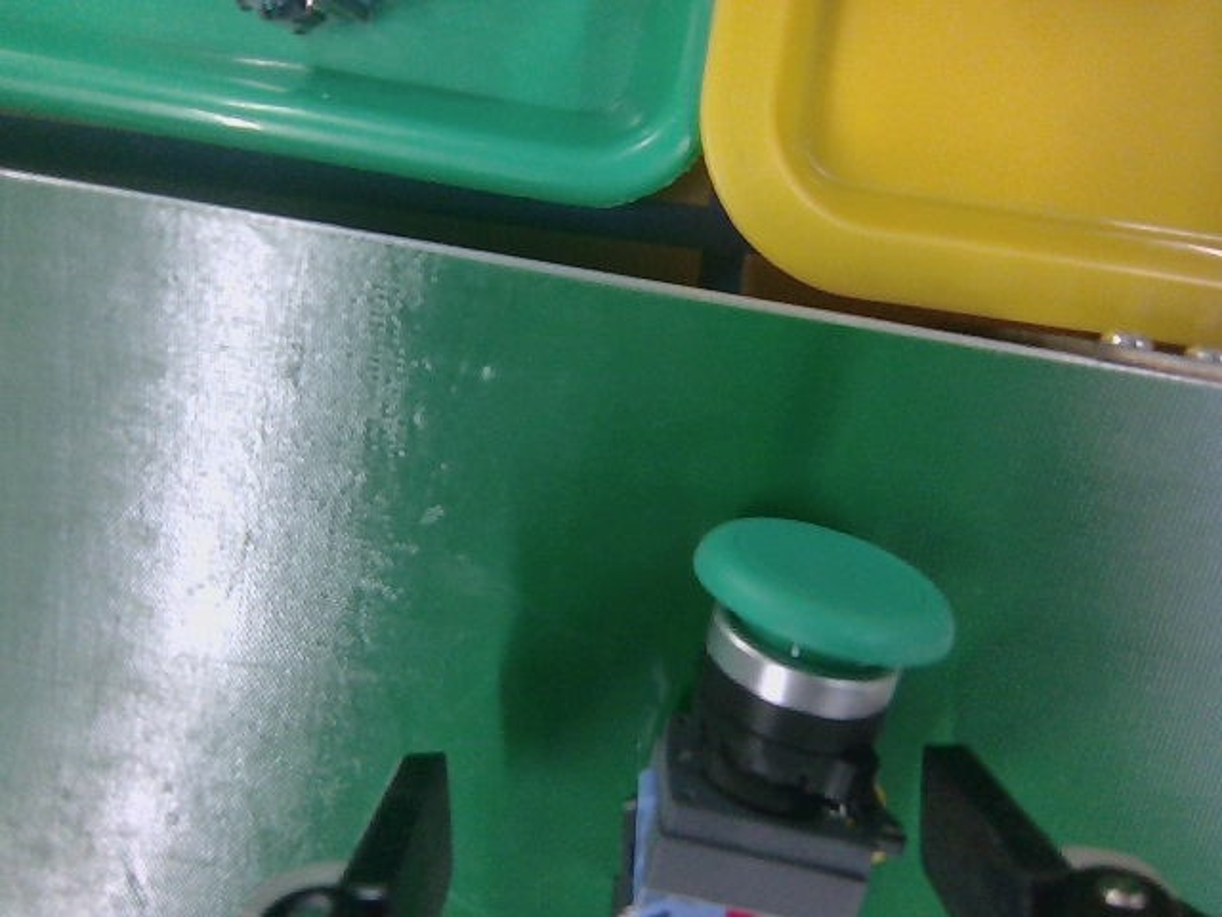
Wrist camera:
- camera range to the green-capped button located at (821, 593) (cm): 12.9
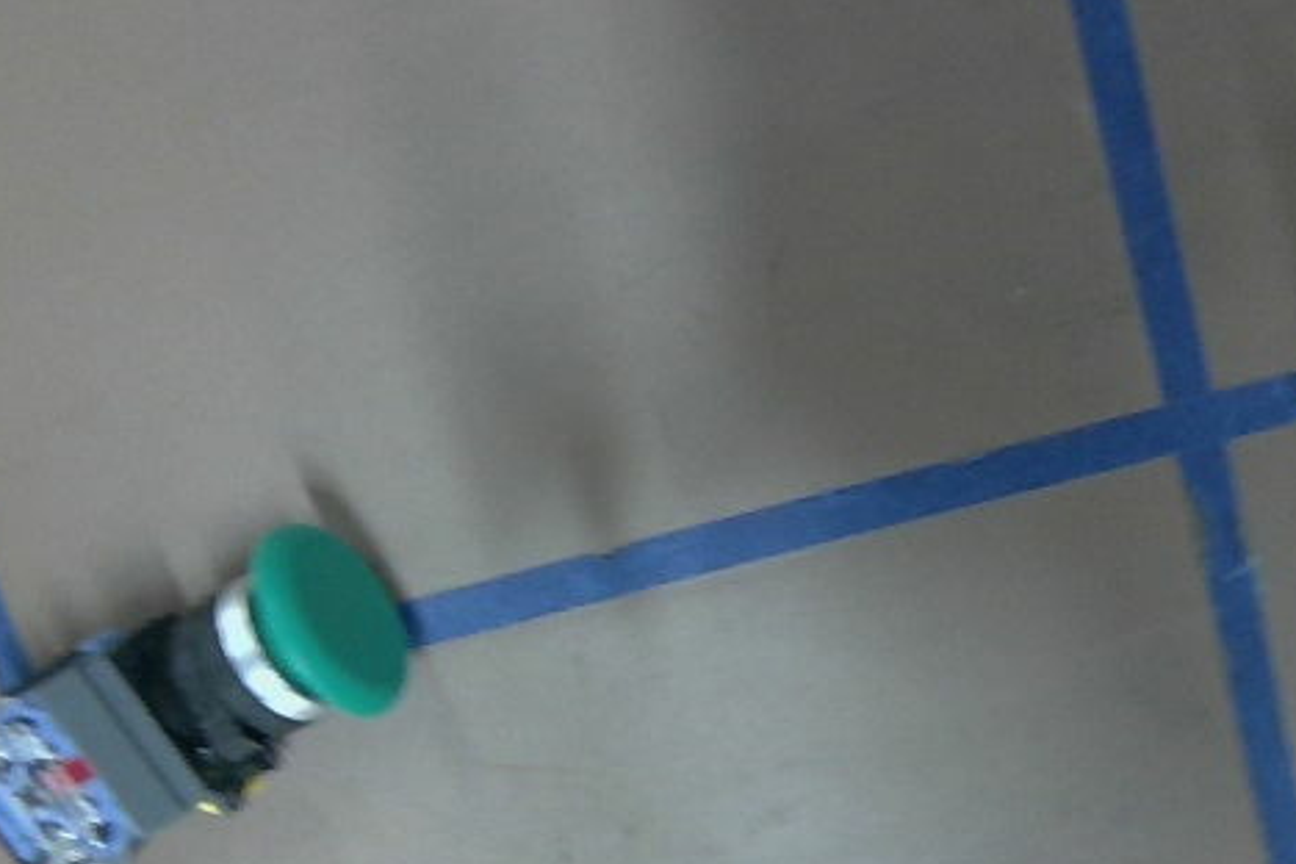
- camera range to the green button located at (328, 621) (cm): 24.8
